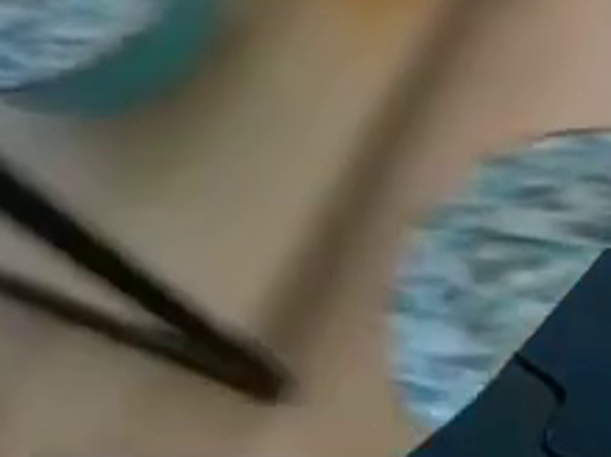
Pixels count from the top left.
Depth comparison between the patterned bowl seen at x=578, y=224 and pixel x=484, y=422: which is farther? patterned bowl seen at x=578, y=224
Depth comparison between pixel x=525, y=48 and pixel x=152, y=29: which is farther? pixel x=525, y=48
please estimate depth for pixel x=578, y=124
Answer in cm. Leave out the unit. 35.3
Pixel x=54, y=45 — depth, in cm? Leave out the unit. 34.7
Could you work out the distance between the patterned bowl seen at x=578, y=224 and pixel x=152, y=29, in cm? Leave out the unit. 16.4
